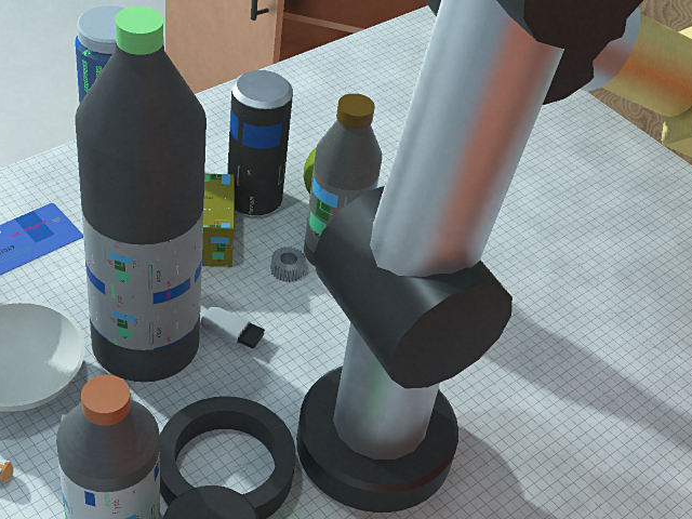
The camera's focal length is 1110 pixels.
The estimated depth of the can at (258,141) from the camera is nine hundred sixty-seven millimetres.
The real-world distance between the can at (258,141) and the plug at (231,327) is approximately one hundred sixty-six millimetres.
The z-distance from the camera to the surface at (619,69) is seven hundred forty-nine millimetres.
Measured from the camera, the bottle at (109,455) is six hundred ninety-nine millimetres away.
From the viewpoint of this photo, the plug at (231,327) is nine hundred twenty-two millimetres away.
